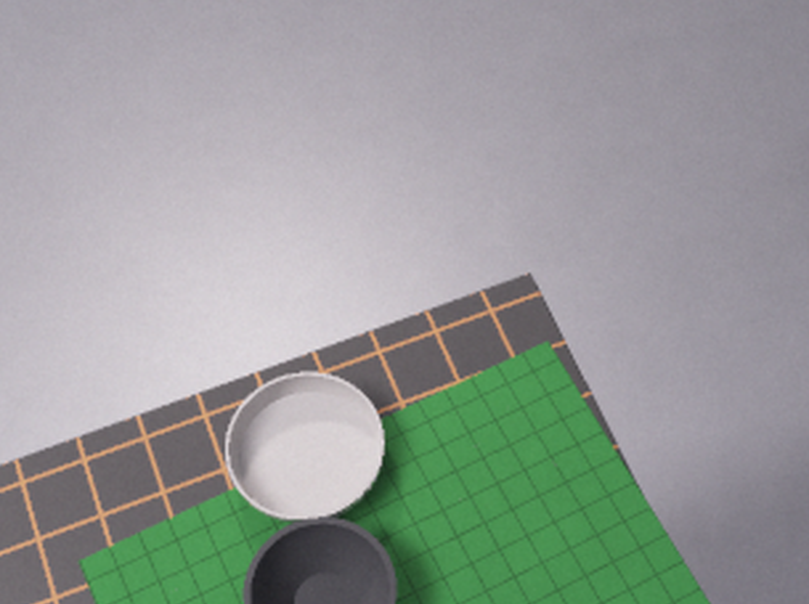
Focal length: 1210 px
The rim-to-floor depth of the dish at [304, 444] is 0.021 m.
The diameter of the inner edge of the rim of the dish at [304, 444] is 0.112 m.
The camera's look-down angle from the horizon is 61 deg.
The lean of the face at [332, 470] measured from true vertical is 90 deg.
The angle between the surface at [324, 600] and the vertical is 90 deg.
